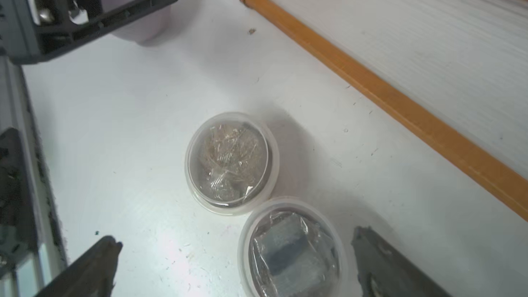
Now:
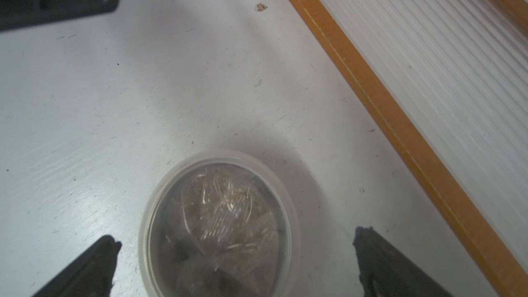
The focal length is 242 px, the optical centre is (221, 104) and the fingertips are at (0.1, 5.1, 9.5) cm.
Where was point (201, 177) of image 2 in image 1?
[213, 128]
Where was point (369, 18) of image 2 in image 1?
[331, 12]
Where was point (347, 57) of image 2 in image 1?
[312, 41]
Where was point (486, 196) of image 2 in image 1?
[452, 108]
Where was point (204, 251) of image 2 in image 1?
[219, 165]
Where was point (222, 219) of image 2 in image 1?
[227, 147]
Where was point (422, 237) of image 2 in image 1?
[403, 154]
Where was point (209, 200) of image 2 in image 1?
[219, 139]
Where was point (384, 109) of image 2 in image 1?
[343, 66]
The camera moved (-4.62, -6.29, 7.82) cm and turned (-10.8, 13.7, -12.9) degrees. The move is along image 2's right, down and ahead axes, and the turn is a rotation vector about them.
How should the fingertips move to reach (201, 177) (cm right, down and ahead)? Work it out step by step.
Match in image 1: (213, 128)
Lens distortion: small
Without the rotation = (213, 128) rotated by (10.8, -13.7, 12.9) degrees = (154, 73)
Shift in y = 73 − 177 = -104 px
Pixels from centre = 73 − 104 = -31 px
Depth = (focal length × move down − pixels from centre × move ahead) ÷ shift = (242 × (-6.29) − (-31) × 7.82) ÷ (-104) = (-1522.18 − (-242.42)) ÷ (-104) = -1279.76 ÷ (-104) = 12.3 cm
Right of the camera ≈ -1.0 cm
Down from the camera ≈ 3.5 cm
Offset = (right, down, depth) − fingertips = (-1.0, 3.5, 12.3) − (0.1, 5.1, 9.5) = (-1.1, -1.6, 2.8) cm
Between the fingers? no
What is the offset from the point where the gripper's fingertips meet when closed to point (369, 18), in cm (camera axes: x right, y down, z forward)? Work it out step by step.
Match in image 1: (331, 12)
Lens distortion: small
Without the rotation = (331, 12) rotated by (10.8, -13.7, 12.9) degrees = (295, -12)
Shift in x = 295 − 369 = -74 px
Pixels from centre = 295 − 221 = 74 px
Depth = (focal length × move right − pixels from centre × move ahead) ÷ shift = (242 × (-4.62) − 74 × 7.82) ÷ (-74) = (-1118.04 − 578.68) ÷ (-74) = -1696.72 ÷ (-74) = 22.9 cm
Right of the camera ≈ 13.9 cm
Down from the camera ≈ -7.7 cm
Offset = (right, down, depth) − fingertips = (13.9, -7.7, 22.9) − (0.1, 5.1, 9.5) = (13.8, -12.8, 13.4) cm
Between the fingers? no
